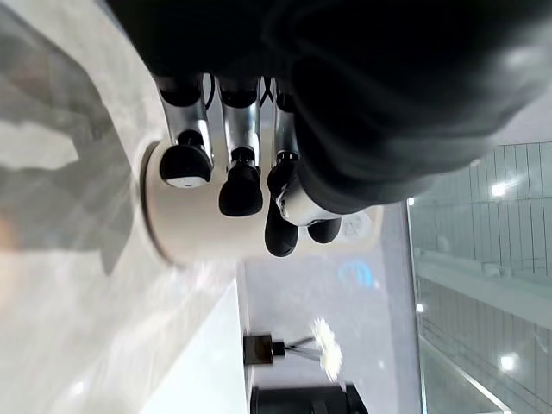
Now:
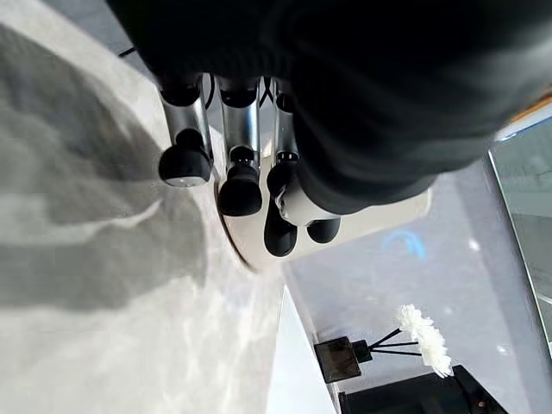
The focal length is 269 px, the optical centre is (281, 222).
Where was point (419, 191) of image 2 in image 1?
on the gripper
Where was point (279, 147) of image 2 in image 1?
on the gripper
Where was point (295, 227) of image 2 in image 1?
on the gripper
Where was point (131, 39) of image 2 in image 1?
on the gripper
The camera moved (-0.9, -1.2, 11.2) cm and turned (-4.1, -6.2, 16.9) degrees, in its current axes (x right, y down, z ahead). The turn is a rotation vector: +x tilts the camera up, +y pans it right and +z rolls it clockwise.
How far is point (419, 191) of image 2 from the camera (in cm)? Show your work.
Match in image 1: it moves with the camera, so can't triangulate
Estimated depth ≈ 7.0 cm
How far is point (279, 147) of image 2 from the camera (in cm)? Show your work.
Match in image 1: it moves with the camera, so can't triangulate
Estimated depth ≈ 13.4 cm
